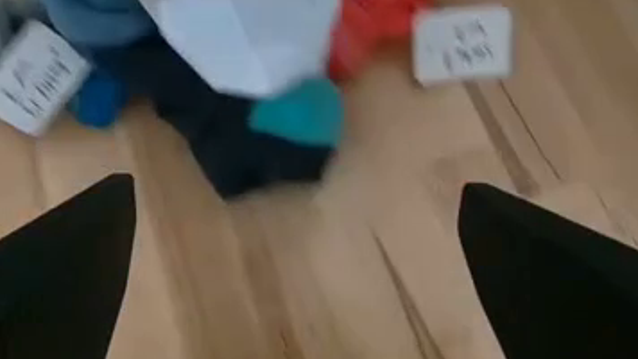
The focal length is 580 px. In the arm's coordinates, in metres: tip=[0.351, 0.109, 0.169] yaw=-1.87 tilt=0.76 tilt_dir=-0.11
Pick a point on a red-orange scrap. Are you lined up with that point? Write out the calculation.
Red-orange scrap: at (386, 2)
Where the gripper would land if it went straight down: (336, 287)
Error right in the picture ≈ 0.033 m
Error up in the picture ≈ 0.131 m
Picture right, in the arm's axes = (cos(yaw), sin(yaw)) = (cos(-1.87), sin(-1.87)) = (-0.295, -0.956)
Picture up, in the arm's axes = (-sin(yaw), cos(yaw)) = (0.956, -0.295)
Move = error right × picture right + error up × picture up = 0.033 × (-0.295, -0.956) + 0.131 × (0.956, -0.295) = (0.116, -0.070) m
New position = tip + move = (0.351, 0.109) + (0.116, -0.070) = (0.467, 0.039) m
Length of the move = √(0.116² + (-0.070)²) = 0.135 m
Lined up (within 0.02 m)? 0.135 ≥ 0.02, so no
